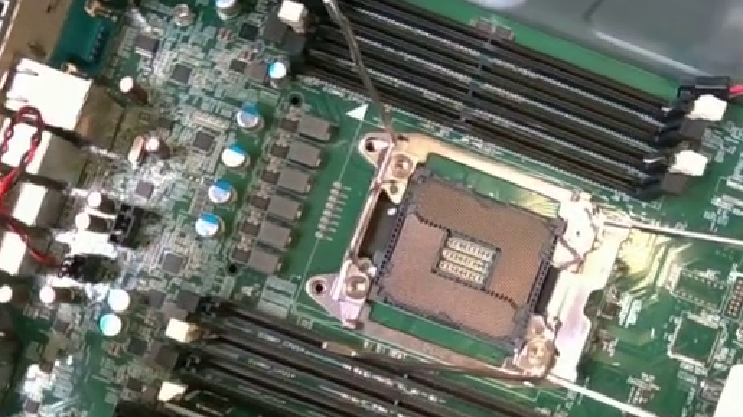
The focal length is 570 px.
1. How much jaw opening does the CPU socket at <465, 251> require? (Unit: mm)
About 58 millimetres.
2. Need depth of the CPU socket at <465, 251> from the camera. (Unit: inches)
About 8.3 inches.
